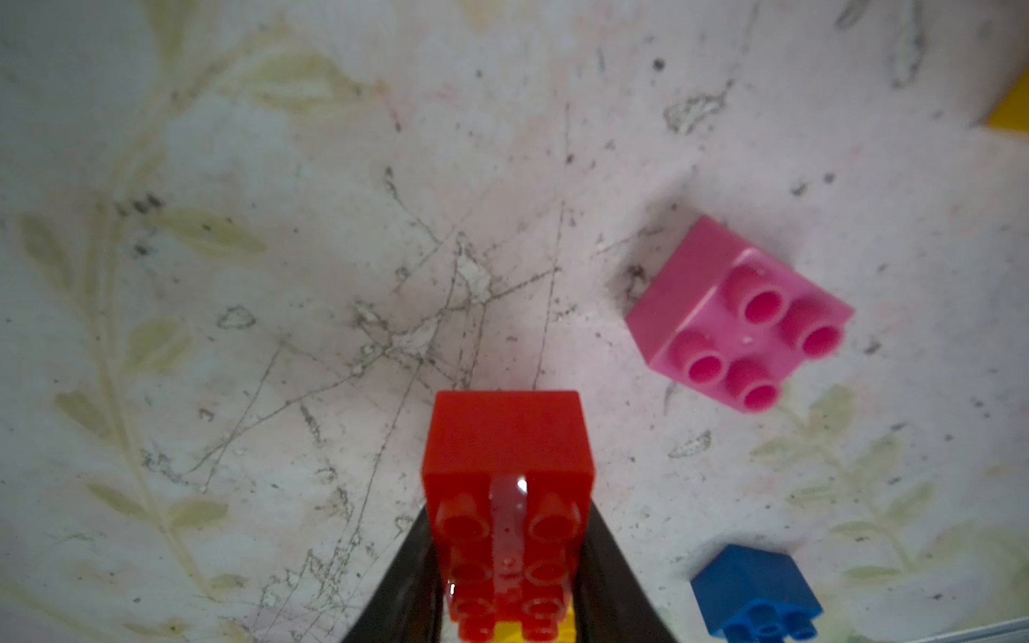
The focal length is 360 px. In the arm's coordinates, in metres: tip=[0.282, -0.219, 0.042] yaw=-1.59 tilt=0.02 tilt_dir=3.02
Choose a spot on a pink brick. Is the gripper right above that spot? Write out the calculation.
Pink brick: at (730, 320)
Spot straight below the gripper: (507, 517)
Offset right in the picture ≈ 0.048 m
Offset up in the picture ≈ 0.053 m
Picture right, in the arm's axes = (cos(yaw), sin(yaw)) = (cos(-1.59), sin(-1.59)) = (-0.019, -1.000)
Picture up, in the arm's axes = (-sin(yaw), cos(yaw)) = (1.000, -0.019)
Move = offset right · picture right + offset up · picture up = 0.048 · (-0.019, -1.000) + 0.053 · (1.000, -0.019) = (0.052, -0.049) m
Goal = tip + move = (0.282, -0.219) + (0.052, -0.049) = (0.334, -0.268) m
Distance to move = √(0.052² + (-0.049)²) = 0.071 m
Lined up (within 0.02 m)? 0.071 ≥ 0.02, so no
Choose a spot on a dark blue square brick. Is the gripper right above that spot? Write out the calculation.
Dark blue square brick: at (755, 597)
Spot straight below the gripper: (507, 517)
Offset right in the picture ≈ 0.094 m
Offset up in the picture ≈ -0.064 m
Picture right, in the arm's axes = (cos(yaw), sin(yaw)) = (cos(-1.59), sin(-1.59)) = (-0.019, -1.000)
Picture up, in the arm's axes = (-sin(yaw), cos(yaw)) = (1.000, -0.019)
Move = offset right · picture right + offset up · picture up = 0.094 · (-0.019, -1.000) + (-0.064) · (1.000, -0.019) = (-0.066, -0.093) m
Goal = tip + move = (0.282, -0.219) + (-0.066, -0.093) = (0.216, -0.312) m
Distance to move = √((-0.066)² + (-0.093)²) = 0.114 m
Lined up (within 0.02 m)? 0.114 ≥ 0.02, so no
